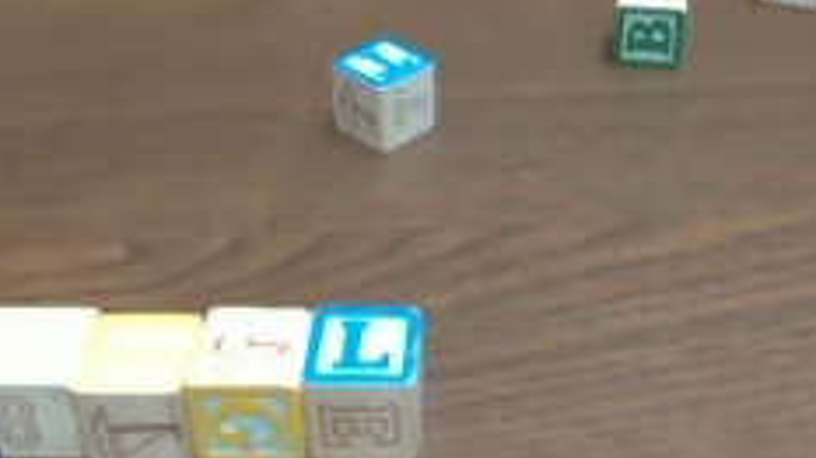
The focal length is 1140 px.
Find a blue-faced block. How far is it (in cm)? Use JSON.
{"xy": [365, 351], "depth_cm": 30.2}
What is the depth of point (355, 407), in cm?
29.8
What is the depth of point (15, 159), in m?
0.437
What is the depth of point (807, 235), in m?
0.397
